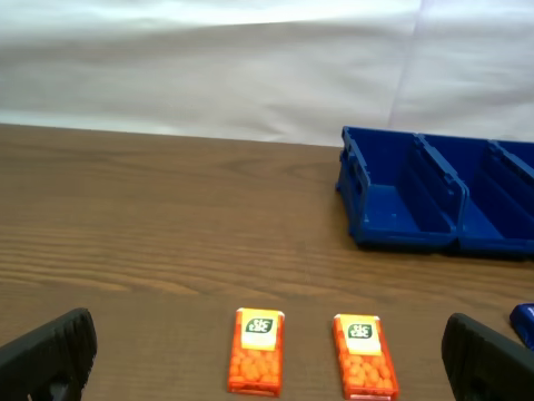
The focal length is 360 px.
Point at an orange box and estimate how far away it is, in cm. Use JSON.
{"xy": [258, 343], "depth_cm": 26.8}
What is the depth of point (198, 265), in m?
0.353
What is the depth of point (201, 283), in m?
0.333
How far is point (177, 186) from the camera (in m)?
0.474
